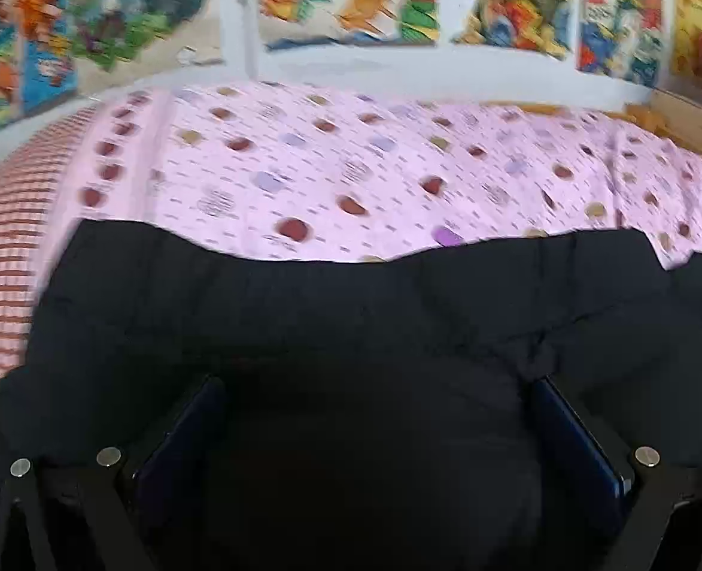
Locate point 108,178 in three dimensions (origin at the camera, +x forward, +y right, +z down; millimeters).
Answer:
(196, -159, -67)

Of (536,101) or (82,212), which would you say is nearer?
(82,212)

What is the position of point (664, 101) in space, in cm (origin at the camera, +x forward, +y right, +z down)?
(45.6, 60.6, -35.6)

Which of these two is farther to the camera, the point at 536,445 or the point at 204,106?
the point at 204,106

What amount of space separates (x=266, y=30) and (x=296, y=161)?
31.7 cm

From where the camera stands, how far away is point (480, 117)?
1.062ft

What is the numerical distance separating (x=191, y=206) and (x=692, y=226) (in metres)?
0.38

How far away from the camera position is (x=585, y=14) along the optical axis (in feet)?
1.36

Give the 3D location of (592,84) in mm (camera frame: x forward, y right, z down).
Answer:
(503, 443, -373)

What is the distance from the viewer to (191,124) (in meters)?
0.25

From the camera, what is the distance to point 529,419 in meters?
0.10

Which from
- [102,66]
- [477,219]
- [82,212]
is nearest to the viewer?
[82,212]

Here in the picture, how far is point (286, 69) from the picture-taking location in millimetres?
448

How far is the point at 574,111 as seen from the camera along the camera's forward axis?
401 millimetres

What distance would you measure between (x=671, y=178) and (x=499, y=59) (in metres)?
0.34

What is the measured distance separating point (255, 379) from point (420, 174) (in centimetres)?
19.5

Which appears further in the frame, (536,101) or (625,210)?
(536,101)

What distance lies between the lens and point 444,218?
230 mm

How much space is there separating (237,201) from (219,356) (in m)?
0.12

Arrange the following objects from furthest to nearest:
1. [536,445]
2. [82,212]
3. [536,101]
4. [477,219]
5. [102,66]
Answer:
[536,101] > [102,66] > [477,219] > [82,212] > [536,445]

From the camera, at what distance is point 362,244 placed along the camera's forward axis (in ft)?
0.69

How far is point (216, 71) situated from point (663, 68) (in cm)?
87.9

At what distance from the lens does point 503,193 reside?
247 mm
